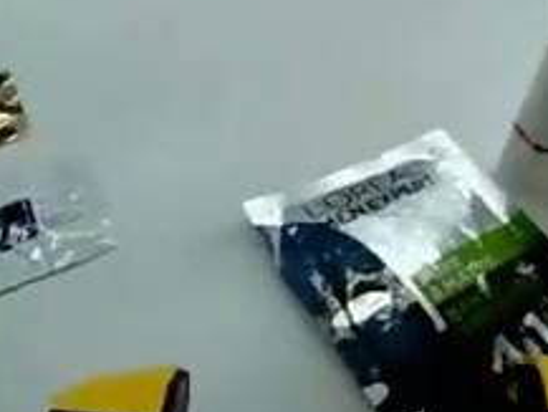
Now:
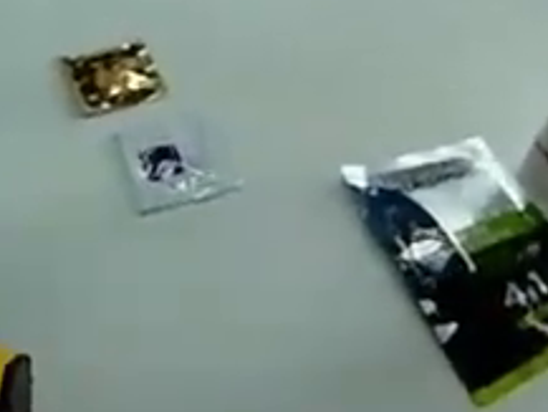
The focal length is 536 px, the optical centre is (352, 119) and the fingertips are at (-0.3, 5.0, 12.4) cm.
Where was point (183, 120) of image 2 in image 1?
[44, 163]
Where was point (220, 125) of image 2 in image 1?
[90, 163]
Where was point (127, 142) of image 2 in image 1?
out of view
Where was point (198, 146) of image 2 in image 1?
[61, 196]
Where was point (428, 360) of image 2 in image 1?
out of view
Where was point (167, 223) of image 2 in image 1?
[17, 308]
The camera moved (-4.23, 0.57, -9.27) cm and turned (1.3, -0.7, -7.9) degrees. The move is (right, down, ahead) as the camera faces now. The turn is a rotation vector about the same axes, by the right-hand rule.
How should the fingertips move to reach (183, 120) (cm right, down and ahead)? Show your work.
Match in image 1: (44, 163)
Lens distortion: too large to triangulate
Depth ≈ 32.2 cm
Right of the camera ≈ -10.5 cm
Down from the camera ≈ 0.0 cm
Offset = (right, down, depth) - fingertips = (-10.5, 0.0, 32.2) - (-0.3, 5.0, 12.4) = (-10.2, -5.0, 19.8) cm
Would closing now pinch that exact spot? no
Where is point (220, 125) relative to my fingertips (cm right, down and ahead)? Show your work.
Match in image 1: (90, 163)
Lens distortion: too large to triangulate
Depth ≈ 32.8 cm
Right of the camera = (x - centre x) × depth / focal length = (220 - 352) × 32.8 / 536 = -8.1 cm
Down from the camera = (y - centre y) × depth / focal length = (125 - 119) × 32.8 / 536 = 0.4 cm
Offset = (right, down, depth) - fingertips = (-8.1, 0.4, 32.8) - (-0.3, 5.0, 12.4) = (-7.8, -4.6, 20.4) cm
Would closing now pinch that exact spot? no
